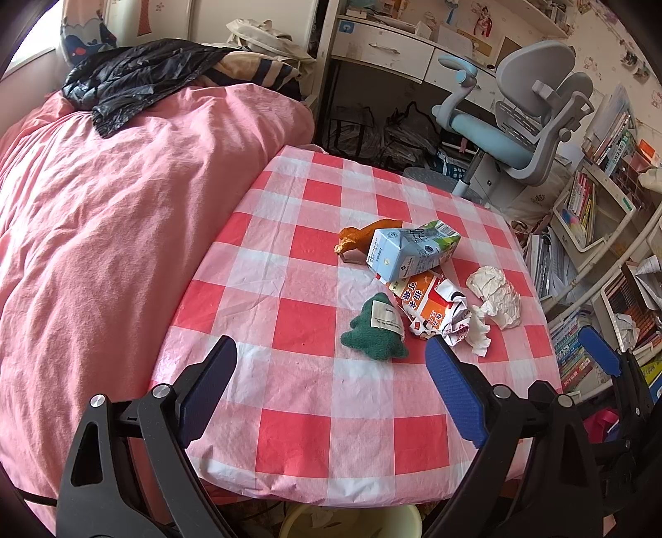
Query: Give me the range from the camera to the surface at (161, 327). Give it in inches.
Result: approximately 7.5 inches
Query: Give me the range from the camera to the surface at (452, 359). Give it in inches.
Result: approximately 3.4 inches
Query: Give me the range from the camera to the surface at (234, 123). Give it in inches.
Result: approximately 15.8 inches
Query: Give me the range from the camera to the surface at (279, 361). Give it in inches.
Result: approximately 8.1 inches
